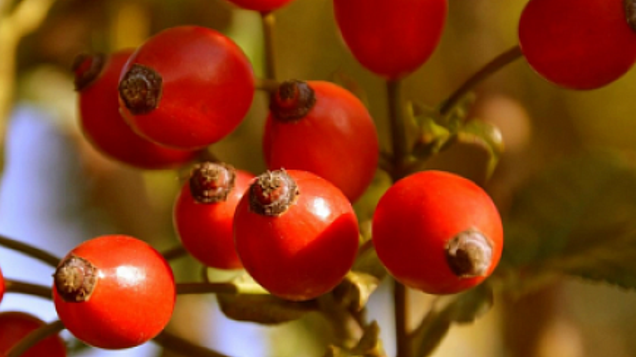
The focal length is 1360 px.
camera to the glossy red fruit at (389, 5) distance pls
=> 155 millimetres.
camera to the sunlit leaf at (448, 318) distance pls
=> 167 millimetres.
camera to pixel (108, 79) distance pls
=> 164 millimetres.
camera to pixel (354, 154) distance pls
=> 152 millimetres.
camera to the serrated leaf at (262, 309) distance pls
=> 156 millimetres.
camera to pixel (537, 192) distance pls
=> 194 millimetres.
